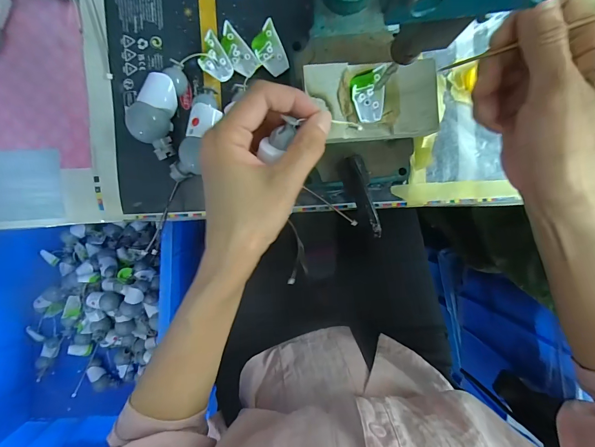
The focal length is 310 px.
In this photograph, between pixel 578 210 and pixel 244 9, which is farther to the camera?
pixel 244 9

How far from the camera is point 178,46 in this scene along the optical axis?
11.90 inches

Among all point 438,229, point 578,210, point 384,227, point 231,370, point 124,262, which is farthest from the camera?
point 438,229

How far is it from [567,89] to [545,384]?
527 mm

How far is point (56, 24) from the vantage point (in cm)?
30.2

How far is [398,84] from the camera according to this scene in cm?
25.2

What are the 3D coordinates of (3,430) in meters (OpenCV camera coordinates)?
(-0.625, 0.440, 0.654)

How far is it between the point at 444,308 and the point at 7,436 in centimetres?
103.6

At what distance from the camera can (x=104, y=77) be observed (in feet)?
0.990

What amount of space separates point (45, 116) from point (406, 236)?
1.586 ft

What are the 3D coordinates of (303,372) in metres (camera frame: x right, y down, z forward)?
(0.007, 0.184, 0.381)

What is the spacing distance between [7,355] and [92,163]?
634 mm

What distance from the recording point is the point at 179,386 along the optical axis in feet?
0.905

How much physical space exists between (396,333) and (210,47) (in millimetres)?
463

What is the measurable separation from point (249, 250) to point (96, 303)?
556mm

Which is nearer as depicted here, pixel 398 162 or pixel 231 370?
pixel 398 162

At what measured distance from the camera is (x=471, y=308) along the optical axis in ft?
2.359

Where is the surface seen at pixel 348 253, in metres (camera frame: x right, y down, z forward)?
(0.084, 0.049, 0.509)

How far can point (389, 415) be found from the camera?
0.254 metres

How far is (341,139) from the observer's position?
0.259 m

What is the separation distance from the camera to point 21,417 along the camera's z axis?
27.37 inches

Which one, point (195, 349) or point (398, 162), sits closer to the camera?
point (195, 349)

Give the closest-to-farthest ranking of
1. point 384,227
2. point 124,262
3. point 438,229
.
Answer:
1. point 384,227
2. point 124,262
3. point 438,229
